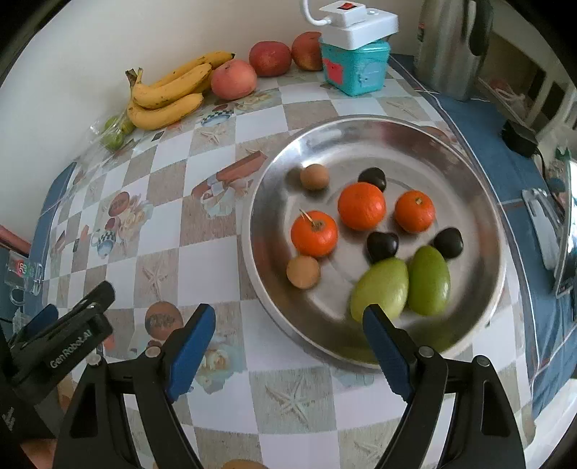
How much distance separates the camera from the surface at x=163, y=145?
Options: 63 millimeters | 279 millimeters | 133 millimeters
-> 279 millimeters
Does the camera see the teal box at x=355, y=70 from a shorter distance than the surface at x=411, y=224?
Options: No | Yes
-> No
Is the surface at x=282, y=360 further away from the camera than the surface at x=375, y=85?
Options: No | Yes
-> No
